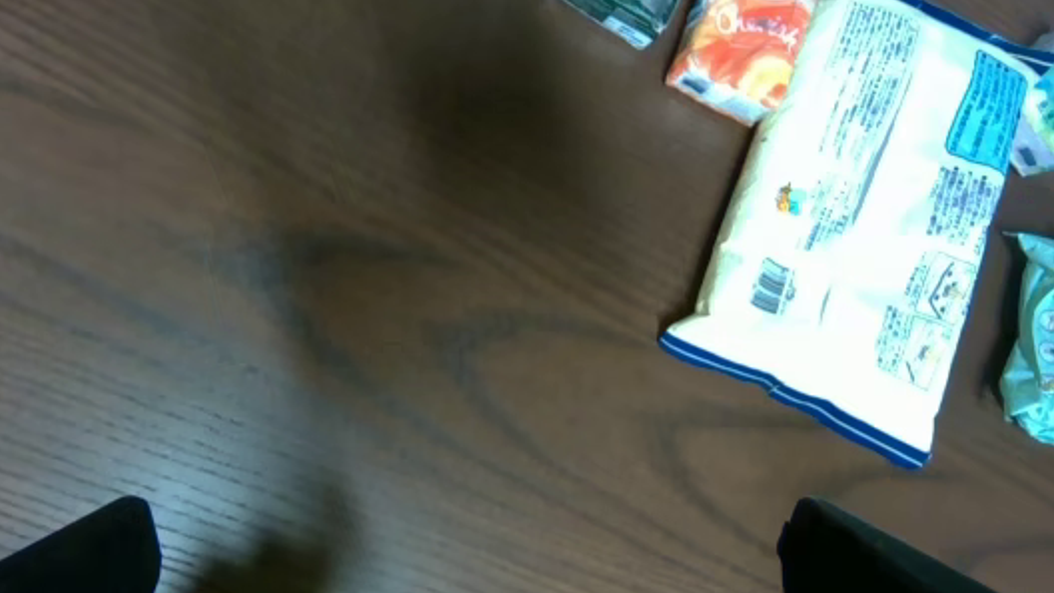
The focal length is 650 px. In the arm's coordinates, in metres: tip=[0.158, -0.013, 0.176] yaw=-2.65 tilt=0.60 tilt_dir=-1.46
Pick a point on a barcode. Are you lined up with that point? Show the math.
Barcode: at (771, 286)
Where the gripper would land if lowered vertically: (350, 427)
Offset right in the image ≈ 0.186 m
Offset up in the image ≈ 0.064 m
Image right, in the arm's axes = (cos(yaw), sin(yaw)) = (cos(-2.65), sin(-2.65)) = (-0.882, -0.472)
Image up, in the arm's axes = (-sin(yaw), cos(yaw)) = (0.472, -0.882)
Move = offset right × image right + offset up × image up = 0.186 × (-0.882, -0.472) + 0.064 × (0.472, -0.882) = (-0.134, -0.144) m
Target = tip + move = (0.158, -0.013) + (-0.134, -0.144) = (0.024, -0.157) m
Distance to move = √((-0.134)² + (-0.144)²) = 0.197 m
Lined up (within 0.02 m)? 0.197 ≥ 0.02, so no
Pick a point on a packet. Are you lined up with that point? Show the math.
Packet: at (753, 8)
Where the gripper would land if lowered vertically: (350, 427)
Offset right in the image ≈ 0.179 m
Offset up in the image ≈ 0.194 m
Image right, in the arm's axes = (cos(yaw), sin(yaw)) = (cos(-2.65), sin(-2.65)) = (-0.882, -0.472)
Image up, in the arm's axes = (-sin(yaw), cos(yaw)) = (0.472, -0.882)
Move = offset right × image right + offset up × image up = 0.179 × (-0.882, -0.472) + 0.194 × (0.472, -0.882) = (-0.066, -0.256) m
Target = tip + move = (0.158, -0.013) + (-0.066, -0.256) = (0.092, -0.269) m
Distance to move = √((-0.066)² + (-0.256)²) = 0.264 m
Lined up (within 0.02 m)? 0.264 ≥ 0.02, so no
